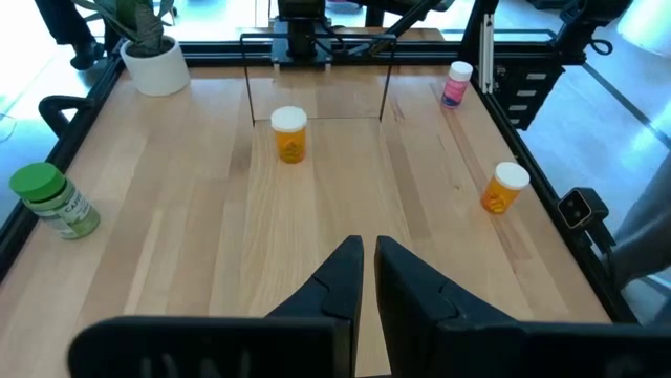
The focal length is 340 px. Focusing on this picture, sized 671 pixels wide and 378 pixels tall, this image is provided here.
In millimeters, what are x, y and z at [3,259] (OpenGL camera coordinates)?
(-397, -80, -399)

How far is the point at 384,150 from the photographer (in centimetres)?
50.6

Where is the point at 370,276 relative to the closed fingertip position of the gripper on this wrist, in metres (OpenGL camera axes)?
(0.025, -0.074, -0.266)

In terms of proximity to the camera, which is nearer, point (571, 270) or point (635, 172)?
point (571, 270)

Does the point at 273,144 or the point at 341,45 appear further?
the point at 341,45

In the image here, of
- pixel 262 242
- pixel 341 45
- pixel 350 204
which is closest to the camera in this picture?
pixel 262 242

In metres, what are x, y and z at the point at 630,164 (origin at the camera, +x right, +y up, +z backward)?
(1.552, 0.148, -1.786)

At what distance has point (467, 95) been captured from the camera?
69.6 centimetres

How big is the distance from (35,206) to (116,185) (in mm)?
120

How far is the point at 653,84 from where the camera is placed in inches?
91.85

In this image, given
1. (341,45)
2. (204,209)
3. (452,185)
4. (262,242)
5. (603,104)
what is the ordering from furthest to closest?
(603,104), (341,45), (452,185), (204,209), (262,242)

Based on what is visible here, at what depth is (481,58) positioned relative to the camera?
0.714 meters

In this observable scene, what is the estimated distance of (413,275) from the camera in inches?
2.96

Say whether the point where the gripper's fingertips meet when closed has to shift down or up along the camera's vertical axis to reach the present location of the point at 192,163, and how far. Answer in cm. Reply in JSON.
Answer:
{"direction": "up", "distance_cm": 6.4}

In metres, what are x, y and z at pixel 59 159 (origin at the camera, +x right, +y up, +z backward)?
(-0.422, 0.050, -0.506)

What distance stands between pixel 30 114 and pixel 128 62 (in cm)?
169.3

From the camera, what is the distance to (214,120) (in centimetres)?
60.2

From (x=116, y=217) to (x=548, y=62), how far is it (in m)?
0.885

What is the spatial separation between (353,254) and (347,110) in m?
0.575

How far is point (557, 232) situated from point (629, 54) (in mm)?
3099

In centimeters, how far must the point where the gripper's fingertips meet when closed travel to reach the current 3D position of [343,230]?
30.4

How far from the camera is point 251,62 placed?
718 mm

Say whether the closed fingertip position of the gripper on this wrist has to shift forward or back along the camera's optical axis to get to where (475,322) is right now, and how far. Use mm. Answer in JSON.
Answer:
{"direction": "back", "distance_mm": 53}

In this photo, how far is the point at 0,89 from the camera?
1870 mm

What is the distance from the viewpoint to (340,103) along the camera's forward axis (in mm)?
652

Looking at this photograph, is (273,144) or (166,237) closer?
(166,237)

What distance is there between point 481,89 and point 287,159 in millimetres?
473
